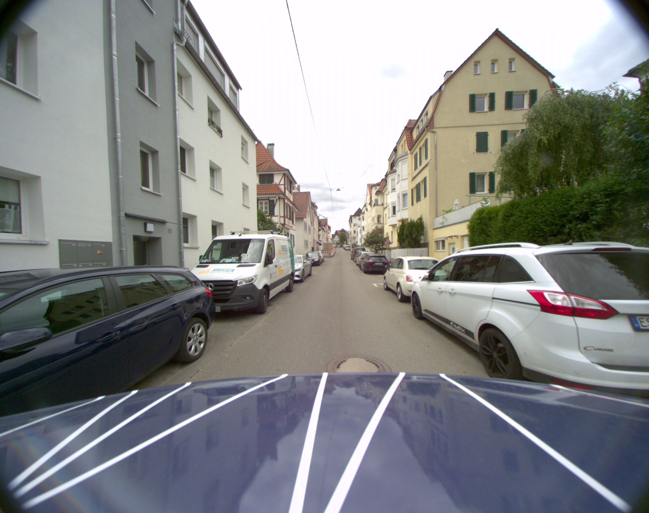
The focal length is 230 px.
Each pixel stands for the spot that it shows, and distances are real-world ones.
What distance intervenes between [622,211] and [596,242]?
91 cm

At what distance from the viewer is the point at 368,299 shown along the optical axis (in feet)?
27.0

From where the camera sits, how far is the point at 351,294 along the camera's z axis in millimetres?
9082

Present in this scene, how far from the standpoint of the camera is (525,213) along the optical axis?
795 centimetres

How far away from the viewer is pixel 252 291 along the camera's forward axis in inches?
217

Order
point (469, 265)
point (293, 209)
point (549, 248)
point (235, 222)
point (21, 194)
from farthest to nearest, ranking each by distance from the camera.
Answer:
point (293, 209) → point (235, 222) → point (549, 248) → point (21, 194) → point (469, 265)

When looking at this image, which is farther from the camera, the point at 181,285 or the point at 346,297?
the point at 346,297

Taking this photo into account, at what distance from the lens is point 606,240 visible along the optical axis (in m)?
5.86

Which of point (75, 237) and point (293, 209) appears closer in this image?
point (75, 237)

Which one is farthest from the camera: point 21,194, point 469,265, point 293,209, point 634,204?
point 293,209

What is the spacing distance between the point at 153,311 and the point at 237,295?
2305 millimetres

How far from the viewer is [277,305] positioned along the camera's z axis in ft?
25.1

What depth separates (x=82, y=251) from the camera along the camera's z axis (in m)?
5.05

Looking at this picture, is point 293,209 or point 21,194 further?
point 293,209

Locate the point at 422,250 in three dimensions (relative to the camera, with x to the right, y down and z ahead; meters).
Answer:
(8.10, -0.71, 19.03)

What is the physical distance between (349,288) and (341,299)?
246 centimetres

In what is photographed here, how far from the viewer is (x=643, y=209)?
5072mm

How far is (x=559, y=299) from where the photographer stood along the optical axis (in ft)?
7.27

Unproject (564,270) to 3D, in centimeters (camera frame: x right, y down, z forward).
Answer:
(244, 11, 233)

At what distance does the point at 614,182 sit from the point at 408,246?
16321 millimetres

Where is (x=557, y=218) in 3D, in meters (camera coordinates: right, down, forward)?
(7.00, -1.23, 6.90)

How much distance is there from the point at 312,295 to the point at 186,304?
5801mm

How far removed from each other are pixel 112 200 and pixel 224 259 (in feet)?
10.2
